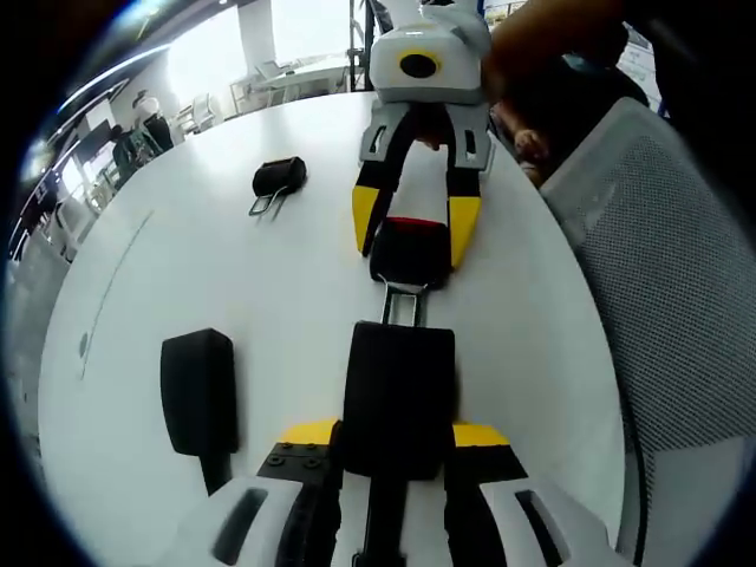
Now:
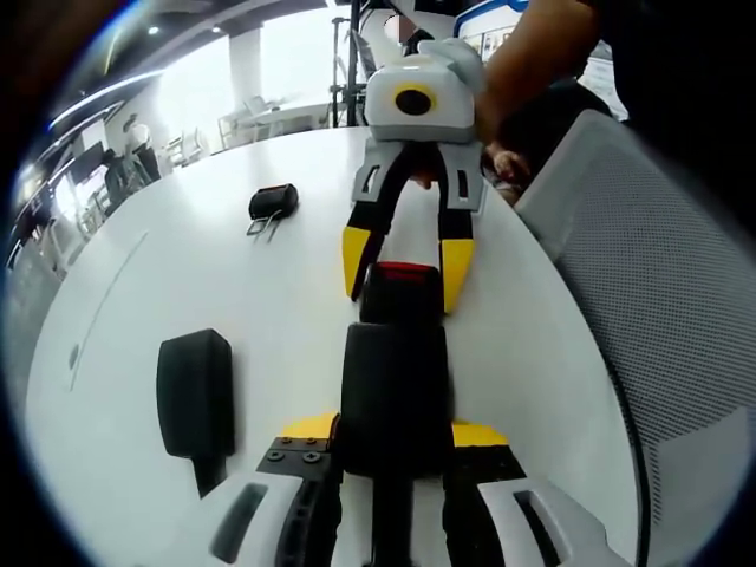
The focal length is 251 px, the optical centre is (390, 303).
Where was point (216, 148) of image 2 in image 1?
[229, 113]
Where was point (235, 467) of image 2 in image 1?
[239, 464]
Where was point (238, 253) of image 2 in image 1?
[242, 234]
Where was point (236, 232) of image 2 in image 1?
[241, 209]
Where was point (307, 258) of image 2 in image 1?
[313, 240]
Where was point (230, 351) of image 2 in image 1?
[232, 348]
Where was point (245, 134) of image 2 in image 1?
[258, 98]
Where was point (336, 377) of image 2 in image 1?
[338, 377]
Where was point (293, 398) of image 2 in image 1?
[295, 397]
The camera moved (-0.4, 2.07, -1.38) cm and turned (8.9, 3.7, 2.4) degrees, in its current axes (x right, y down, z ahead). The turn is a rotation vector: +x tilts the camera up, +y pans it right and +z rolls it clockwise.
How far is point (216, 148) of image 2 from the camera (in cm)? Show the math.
Match in image 1: (229, 113)
Lens distortion: too large to triangulate
Depth ≈ 253.4 cm
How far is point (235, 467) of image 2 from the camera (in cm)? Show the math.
Match in image 1: (239, 464)
Lens distortion: too large to triangulate
Depth ≈ 9.8 cm
